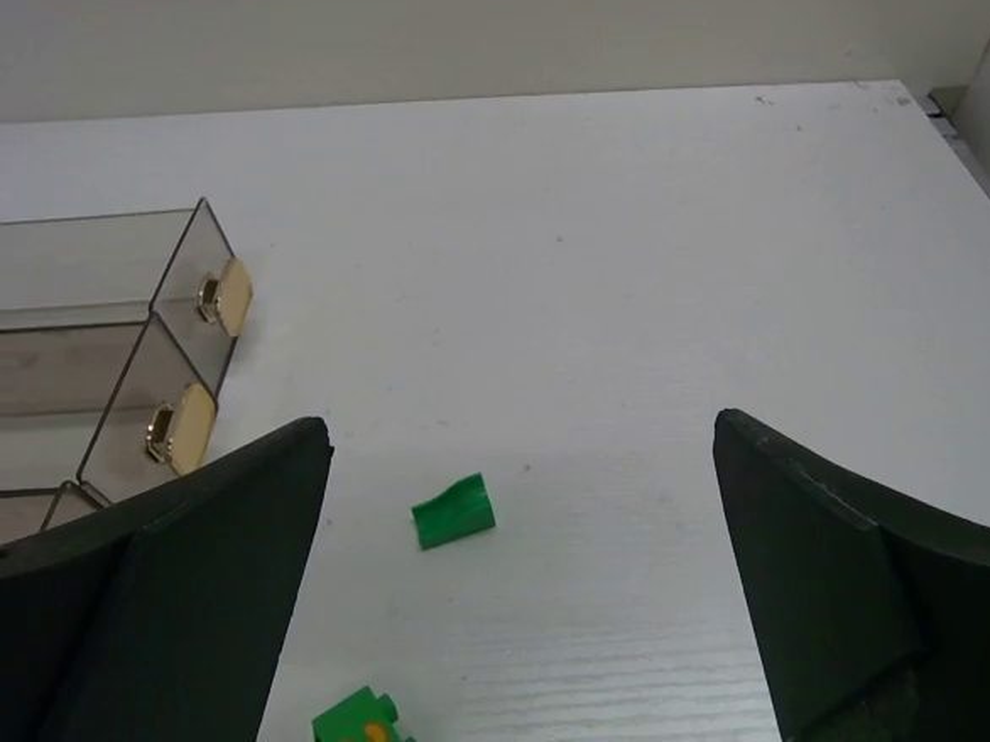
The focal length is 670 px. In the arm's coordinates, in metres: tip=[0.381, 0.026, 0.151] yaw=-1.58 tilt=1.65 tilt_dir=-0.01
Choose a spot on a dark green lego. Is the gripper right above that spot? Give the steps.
Dark green lego: at (365, 717)
Spot straight below the gripper: (551, 646)
Offset right in the image ≈ -0.056 m
Offset up in the image ≈ -0.032 m
Image right, in the arm's axes = (cos(yaw), sin(yaw)) = (cos(-1.58), sin(-1.58)) = (-0.009, -1.000)
Image up, in the arm's axes = (-sin(yaw), cos(yaw)) = (1.000, -0.009)
Move = offset right × image right + offset up × image up = -0.056 × (-0.009, -1.000) + (-0.032) × (1.000, -0.009) = (-0.031, 0.056) m
New position = tip + move = (0.381, 0.026) + (-0.031, 0.056) = (0.350, 0.082) m
Length of the move = √((-0.031)² + 0.056²) = 0.064 m
Lined up (within 0.02 m)? 0.064 ≥ 0.02, so no
